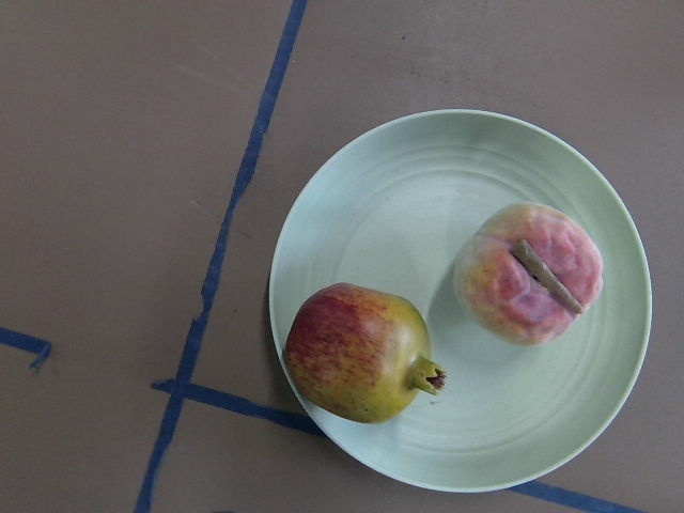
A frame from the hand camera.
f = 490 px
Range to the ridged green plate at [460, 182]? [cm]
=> 32.2 cm.
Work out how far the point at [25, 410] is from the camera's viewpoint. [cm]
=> 32.0 cm.
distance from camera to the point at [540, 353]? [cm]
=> 31.2 cm.
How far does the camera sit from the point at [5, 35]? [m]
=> 0.343 m.
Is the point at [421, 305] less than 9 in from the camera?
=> No.
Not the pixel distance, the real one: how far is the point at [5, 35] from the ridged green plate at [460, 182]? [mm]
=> 330 mm.
